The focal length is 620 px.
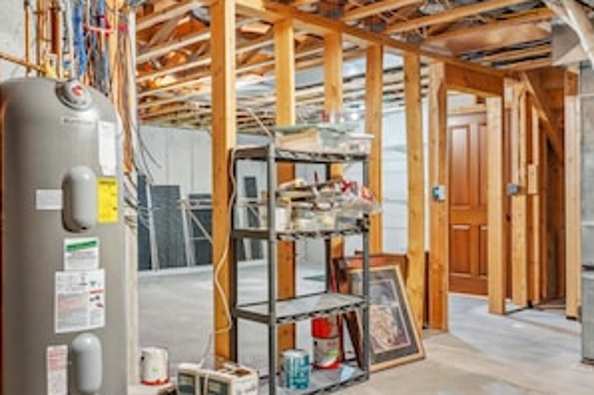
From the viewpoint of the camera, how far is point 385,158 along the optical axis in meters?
8.73

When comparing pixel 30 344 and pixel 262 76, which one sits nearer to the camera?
pixel 30 344

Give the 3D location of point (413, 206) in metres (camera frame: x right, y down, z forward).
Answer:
(0.91, 0.07, 5.06)

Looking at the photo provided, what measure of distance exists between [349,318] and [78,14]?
8.12 ft

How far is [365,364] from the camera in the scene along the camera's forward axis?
3.89m

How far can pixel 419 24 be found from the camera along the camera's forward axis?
4.52m

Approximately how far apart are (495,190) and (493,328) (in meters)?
1.51

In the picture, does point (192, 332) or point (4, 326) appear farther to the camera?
point (192, 332)

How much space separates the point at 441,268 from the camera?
210 inches

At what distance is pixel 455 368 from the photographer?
13.7 ft

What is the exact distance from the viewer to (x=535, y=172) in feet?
21.3

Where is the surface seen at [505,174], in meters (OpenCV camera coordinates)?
(2.06, -0.23, 6.43)

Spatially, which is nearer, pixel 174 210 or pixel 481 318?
pixel 481 318

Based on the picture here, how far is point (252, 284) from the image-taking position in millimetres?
7708

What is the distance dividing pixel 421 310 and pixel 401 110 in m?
4.01

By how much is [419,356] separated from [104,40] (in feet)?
9.62

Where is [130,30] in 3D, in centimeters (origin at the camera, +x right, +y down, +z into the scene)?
(-105, -104, 384)

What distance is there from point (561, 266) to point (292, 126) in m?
4.67

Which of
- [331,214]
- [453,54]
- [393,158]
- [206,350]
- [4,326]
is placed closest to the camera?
[4,326]

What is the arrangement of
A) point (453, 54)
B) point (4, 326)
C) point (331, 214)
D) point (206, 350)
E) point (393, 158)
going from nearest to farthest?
point (4, 326)
point (331, 214)
point (206, 350)
point (453, 54)
point (393, 158)

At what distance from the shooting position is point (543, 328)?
5553 millimetres

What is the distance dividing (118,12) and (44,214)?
1843mm

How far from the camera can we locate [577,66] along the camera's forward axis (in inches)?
198
